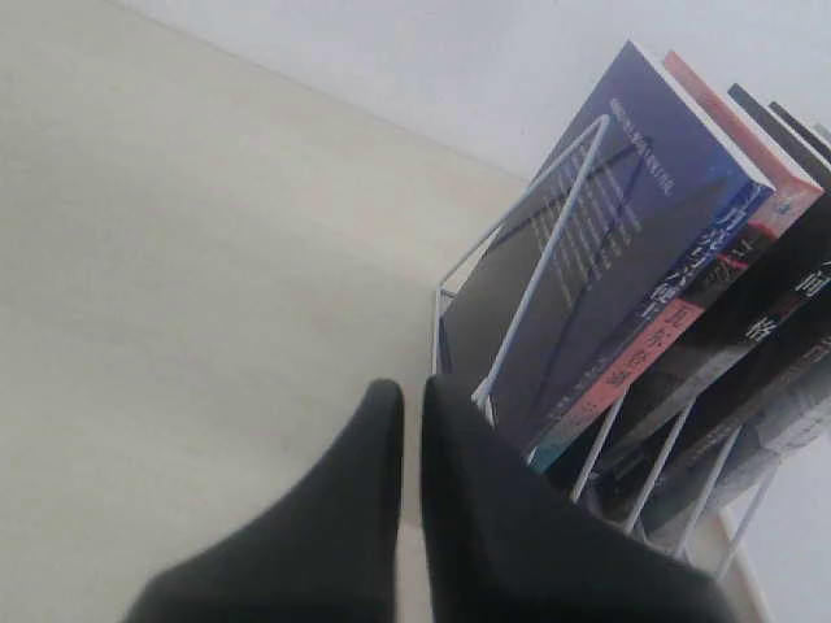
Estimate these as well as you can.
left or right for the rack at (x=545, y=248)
right
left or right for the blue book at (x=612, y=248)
right
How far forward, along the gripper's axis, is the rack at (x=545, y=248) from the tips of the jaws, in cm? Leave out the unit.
21.5
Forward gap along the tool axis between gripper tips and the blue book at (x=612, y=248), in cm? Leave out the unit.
16.6
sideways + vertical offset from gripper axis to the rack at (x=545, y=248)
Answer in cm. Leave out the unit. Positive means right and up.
[6.7, -2.8]
